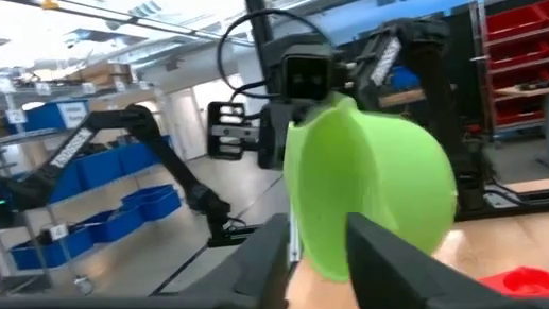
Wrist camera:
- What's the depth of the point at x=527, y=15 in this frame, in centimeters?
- 356.7cm
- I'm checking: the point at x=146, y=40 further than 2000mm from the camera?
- yes
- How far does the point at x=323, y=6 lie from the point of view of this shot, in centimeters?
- 488.8cm
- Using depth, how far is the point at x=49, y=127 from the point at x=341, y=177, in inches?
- 122.7in
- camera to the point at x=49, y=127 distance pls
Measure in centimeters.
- 271.7cm
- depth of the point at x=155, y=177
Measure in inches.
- 166.9in
